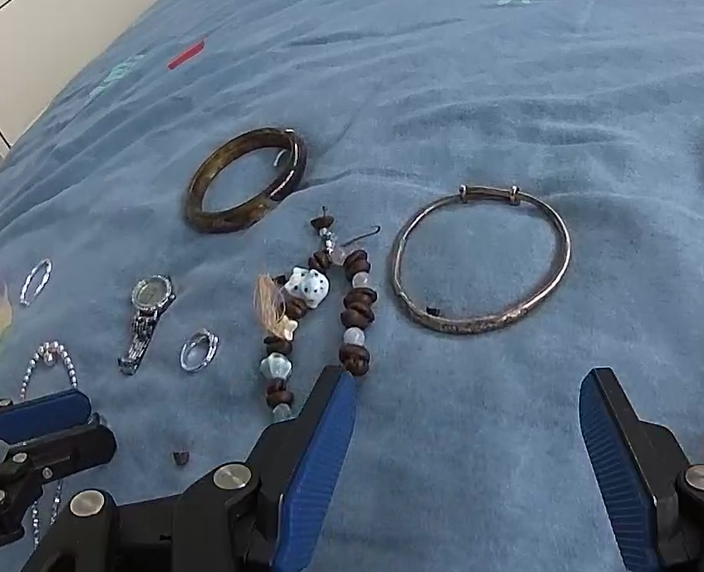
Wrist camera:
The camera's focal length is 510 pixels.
Input: What distance separates the spot at (115, 180) from the camera? Measure in inches.
Output: The spot at (115, 180) sits about 14.1 inches away.
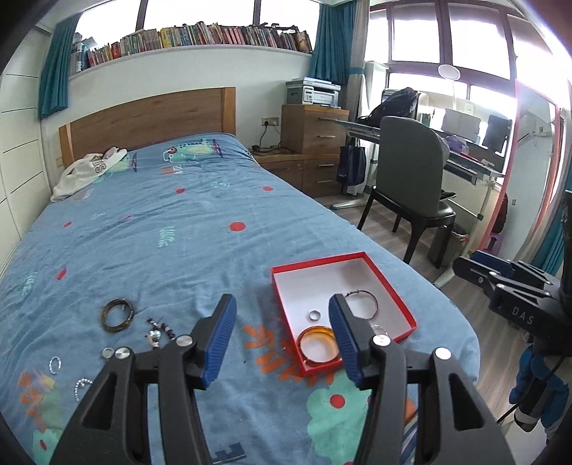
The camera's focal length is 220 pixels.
Input: What distance separates the wooden headboard at (150, 118) from the camera? Measure in inches.
Output: The wooden headboard at (150, 118) sits about 50.6 inches away.
